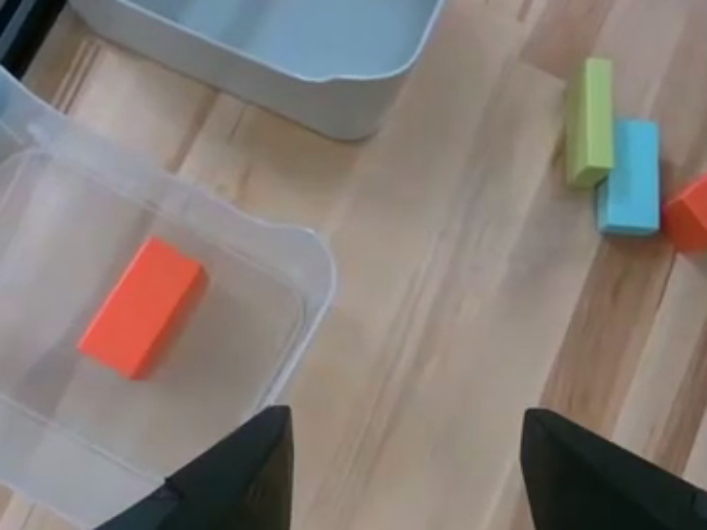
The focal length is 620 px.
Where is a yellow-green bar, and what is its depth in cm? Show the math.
Location: (590, 112)
Edges: (589, 58), (589, 187)
Apparent span = 187 - 58 = 129 px
Real span ~ 6.7 cm
Depth = focal length * real span / apparent span = 620 * 6.7 / 129 = 32.2 cm
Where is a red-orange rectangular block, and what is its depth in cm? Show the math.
Location: (152, 300)
Edges: (110, 365), (182, 254)
Apparent span = sqrt((182 - 110)**2 + (365 - 254)**2) = 132 px
Real span ~ 6.0 cm
Depth = focal length * real span / apparent span = 620 * 6.0 / 132 = 28.2 cm
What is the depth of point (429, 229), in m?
0.336
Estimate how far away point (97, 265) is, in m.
0.316
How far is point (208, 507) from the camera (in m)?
0.070
